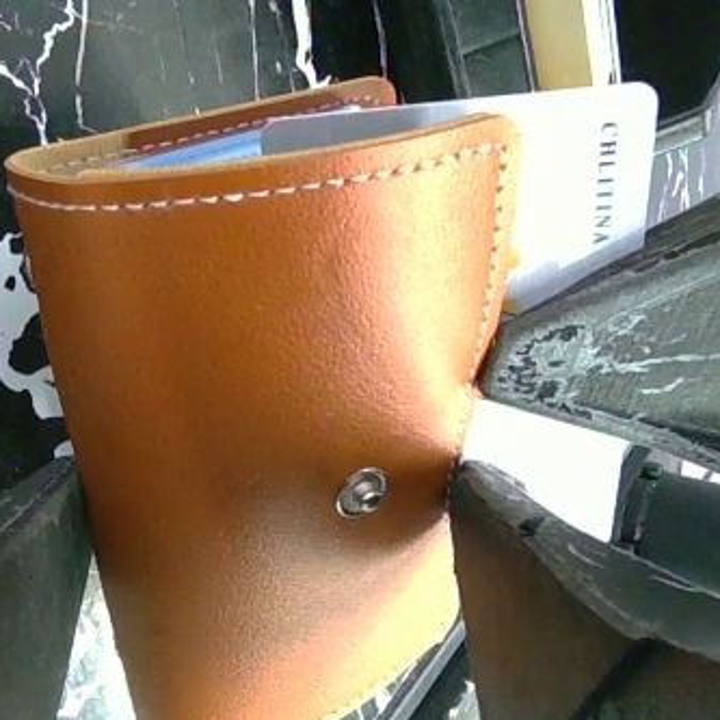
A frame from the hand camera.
> What's the distance to the white credit card near (x=584, y=137) from the camera position?
0.114 m
> Between the white credit card near (x=584, y=137) and the card holder near (x=267, y=325), what's the distance?
0.051 m
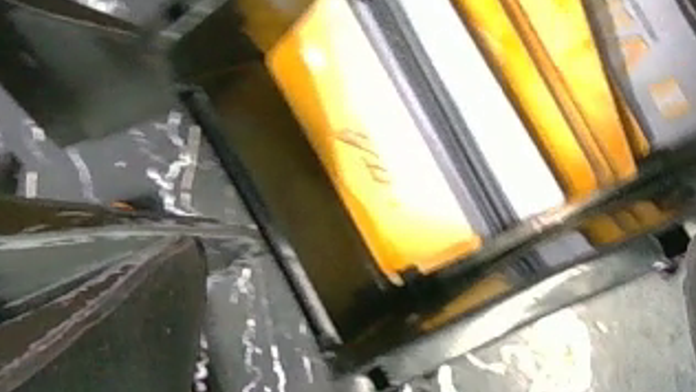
> What's the distance to the credit card near (x=340, y=91) from the camera position?
0.275 m
